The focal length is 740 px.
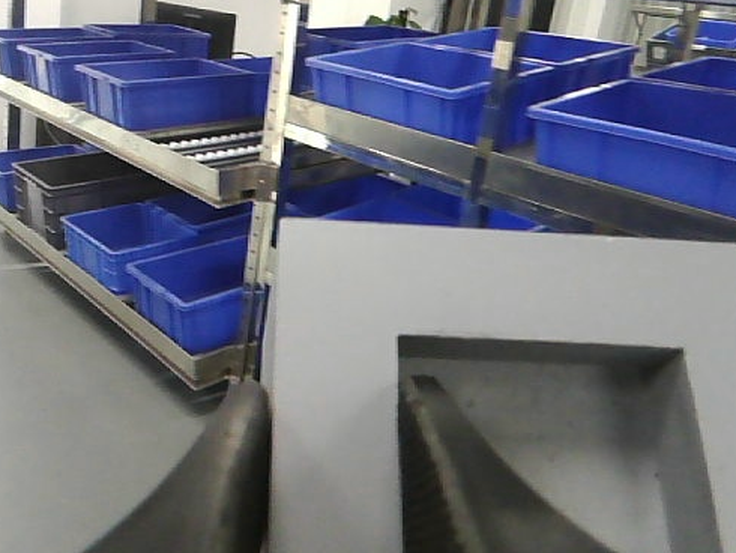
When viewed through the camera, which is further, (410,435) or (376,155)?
(376,155)

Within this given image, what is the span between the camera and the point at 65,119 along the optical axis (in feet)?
8.341

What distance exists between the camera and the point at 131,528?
0.254ft

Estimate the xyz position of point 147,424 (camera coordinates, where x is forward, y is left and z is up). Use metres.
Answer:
(2.126, 0.634, -0.427)

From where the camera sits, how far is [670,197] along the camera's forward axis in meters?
1.202

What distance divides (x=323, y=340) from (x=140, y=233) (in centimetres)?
277.9

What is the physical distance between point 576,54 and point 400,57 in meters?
0.449

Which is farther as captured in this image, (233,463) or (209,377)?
(209,377)

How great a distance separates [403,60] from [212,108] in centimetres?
73.5

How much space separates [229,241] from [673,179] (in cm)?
158.2

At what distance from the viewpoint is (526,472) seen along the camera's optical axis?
12.7 centimetres

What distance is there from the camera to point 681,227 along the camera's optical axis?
3.882 ft

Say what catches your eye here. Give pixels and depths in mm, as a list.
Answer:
- block stand metal shelves (280, 143): 1914 mm
- blue bin (688, 157): 1160 mm

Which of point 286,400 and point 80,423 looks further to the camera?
point 80,423

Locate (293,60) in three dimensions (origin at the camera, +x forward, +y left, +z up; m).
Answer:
(1.852, 0.189, 0.547)

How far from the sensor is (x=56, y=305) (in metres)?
2.746

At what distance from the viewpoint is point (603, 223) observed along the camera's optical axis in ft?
4.200

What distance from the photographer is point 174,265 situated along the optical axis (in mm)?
2351
